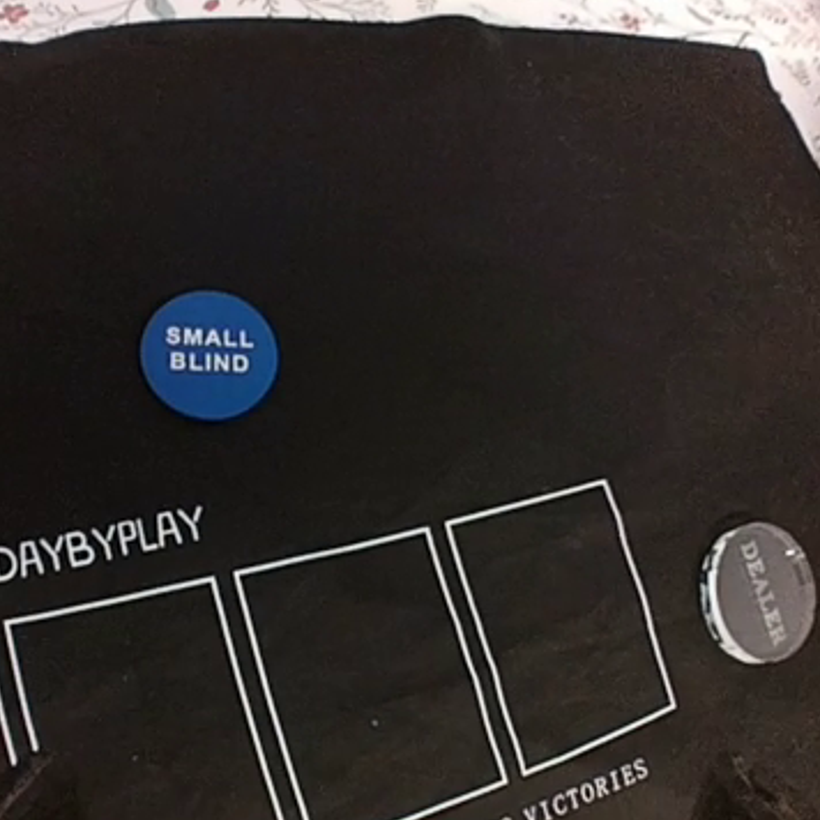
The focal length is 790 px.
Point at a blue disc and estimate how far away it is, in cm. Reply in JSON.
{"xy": [208, 348], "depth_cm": 27.1}
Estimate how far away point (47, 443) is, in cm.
24.4
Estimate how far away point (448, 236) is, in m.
0.320
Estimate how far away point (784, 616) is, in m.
0.299
